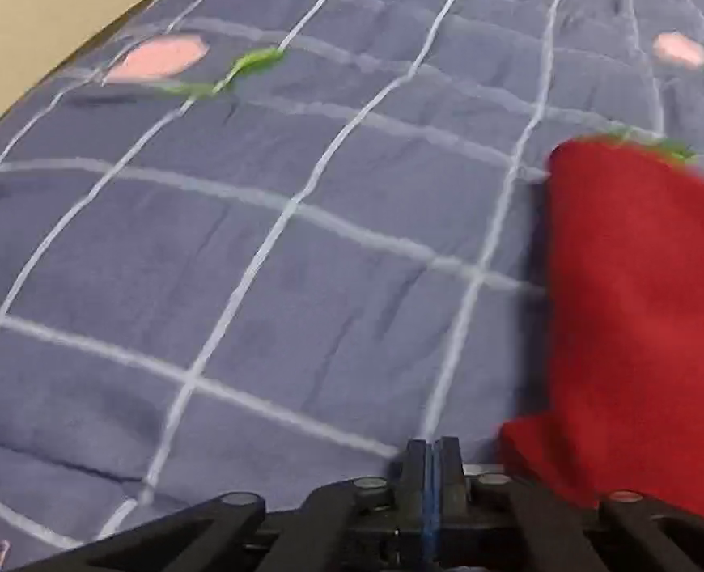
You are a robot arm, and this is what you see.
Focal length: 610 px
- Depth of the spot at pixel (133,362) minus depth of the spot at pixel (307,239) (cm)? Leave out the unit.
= -3.5
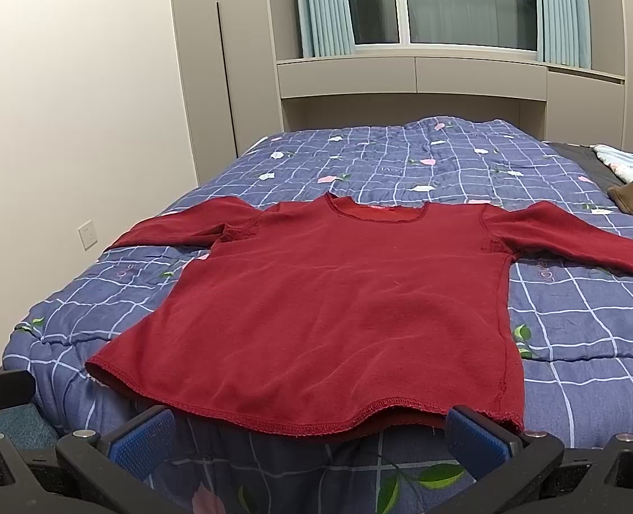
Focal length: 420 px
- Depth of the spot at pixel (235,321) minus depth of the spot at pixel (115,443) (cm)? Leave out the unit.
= 31.4
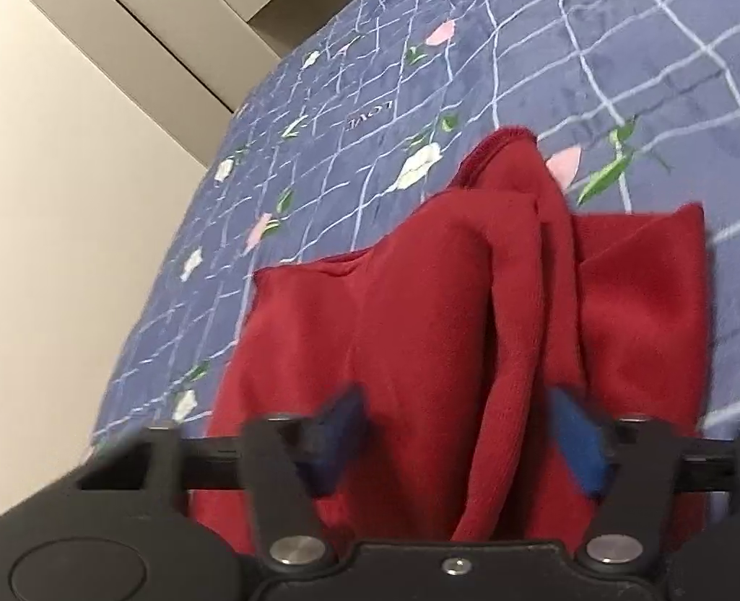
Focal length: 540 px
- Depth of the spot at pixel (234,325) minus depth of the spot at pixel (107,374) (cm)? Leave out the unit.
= -91.5
